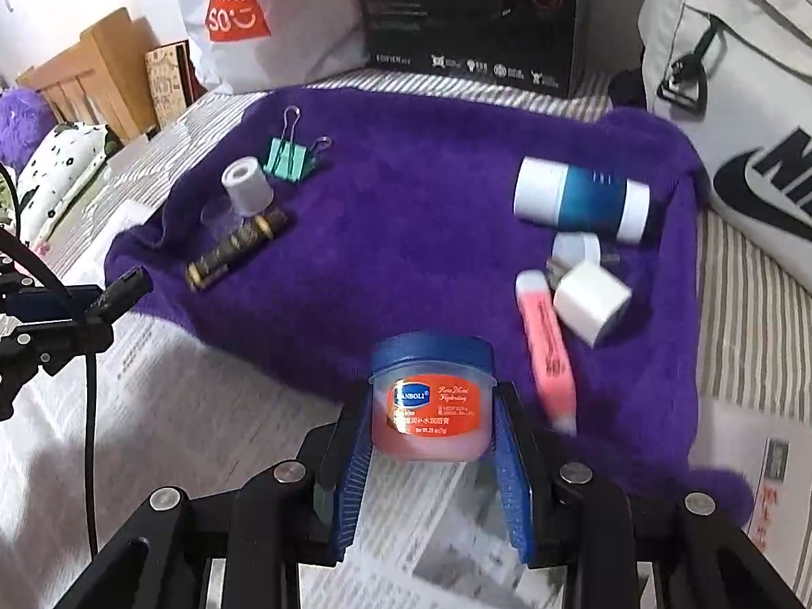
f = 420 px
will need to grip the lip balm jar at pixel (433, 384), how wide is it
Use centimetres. I'd say 3.3 cm.
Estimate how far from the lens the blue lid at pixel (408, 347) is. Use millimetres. Close to 114 mm.
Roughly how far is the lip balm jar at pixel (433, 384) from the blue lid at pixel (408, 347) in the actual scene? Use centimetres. Roughly 1.3 cm in a straight line.
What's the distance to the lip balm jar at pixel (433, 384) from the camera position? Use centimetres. About 10.8 cm.
